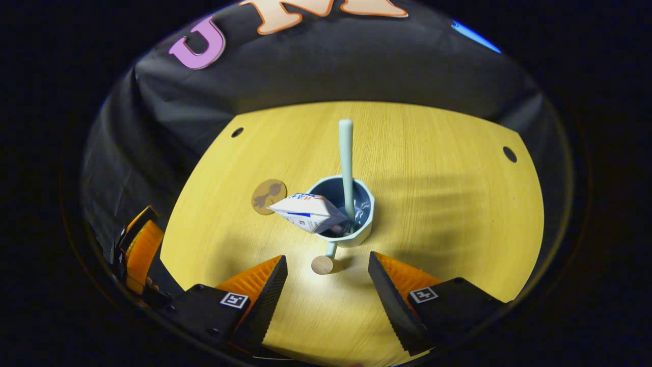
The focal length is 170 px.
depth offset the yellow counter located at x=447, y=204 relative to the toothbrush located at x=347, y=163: 6.3 cm
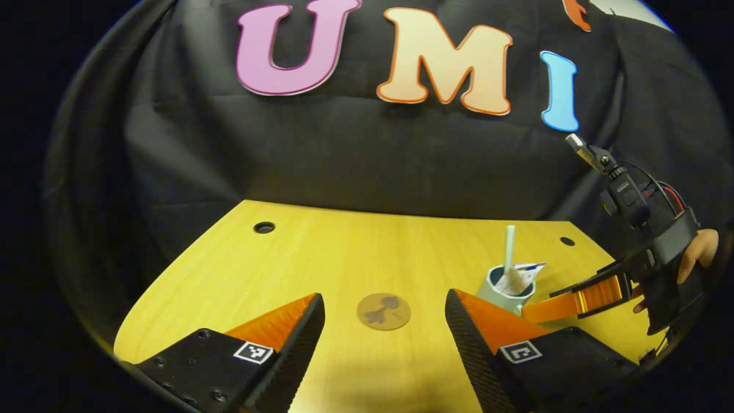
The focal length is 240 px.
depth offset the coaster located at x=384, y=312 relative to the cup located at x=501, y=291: 8.0 cm
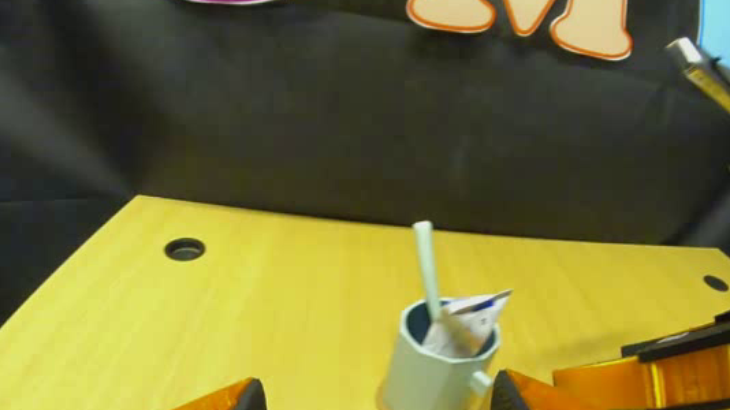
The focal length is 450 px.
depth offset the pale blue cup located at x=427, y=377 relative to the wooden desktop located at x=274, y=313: -15.4 cm
